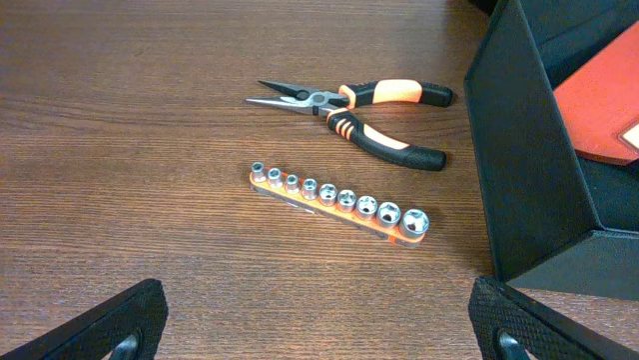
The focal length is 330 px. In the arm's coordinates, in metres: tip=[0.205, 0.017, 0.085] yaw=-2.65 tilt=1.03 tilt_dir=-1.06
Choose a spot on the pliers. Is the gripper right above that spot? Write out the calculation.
Pliers: pixel (312, 101)
Where the gripper would land: (321, 340)
Offset right in the image ≈ -0.009 m
Offset up in the image ≈ 0.172 m
Image right, in the arm's axes = (cos(yaw), sin(yaw)) = (cos(-2.65), sin(-2.65)) = (-0.882, -0.472)
Image up, in the arm's axes = (-sin(yaw), cos(yaw)) = (0.472, -0.882)
Move = offset right × image right + offset up × image up = -0.009 × (-0.882, -0.472) + 0.172 × (0.472, -0.882) = (0.089, -0.147) m
New position = tip + move = (0.205, 0.017) + (0.089, -0.147) = (0.294, -0.130) m
Distance to move = √(0.089² + (-0.147)²) = 0.172 m
Lined up (within 0.02 m)? 0.172 ≥ 0.02, so no
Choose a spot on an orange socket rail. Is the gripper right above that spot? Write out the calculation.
Orange socket rail: pixel (312, 205)
Where the gripper would land: (321, 340)
Offset right in the image ≈ -0.007 m
Offset up in the image ≈ 0.080 m
Image right, in the arm's axes = (cos(yaw), sin(yaw)) = (cos(-2.65), sin(-2.65)) = (-0.882, -0.472)
Image up, in the arm's axes = (-sin(yaw), cos(yaw)) = (0.472, -0.882)
Move = offset right × image right + offset up × image up = -0.007 × (-0.882, -0.472) + 0.080 × (0.472, -0.882) = (0.044, -0.067) m
New position = tip + move = (0.205, 0.017) + (0.044, -0.067) = (0.249, -0.050) m
Distance to move = √(0.044² + (-0.067)²) = 0.080 m
Lined up (within 0.02 m)? 0.080 ≥ 0.02, so no
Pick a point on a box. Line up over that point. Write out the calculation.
Box: pixel (562, 198)
Where the gripper would land: (321, 340)
Offset right in the image ≈ 0.106 m
Offset up in the image ≈ 0.048 m
Image right, in the arm's axes = (cos(yaw), sin(yaw)) = (cos(-2.65), sin(-2.65)) = (-0.882, -0.472)
Image up, in the arm's axes = (-sin(yaw), cos(yaw)) = (0.472, -0.882)
Move = offset right × image right + offset up × image up = 0.106 × (-0.882, -0.472) + 0.048 × (0.472, -0.882) = (-0.071, -0.092) m
New position = tip + move = (0.205, 0.017) + (-0.071, -0.092) = (0.134, -0.075) m
Distance to move = √((-0.071)² + (-0.092)²) = 0.116 m
Already lined up (within 0.02 m)? 0.116 ≥ 0.02, so no
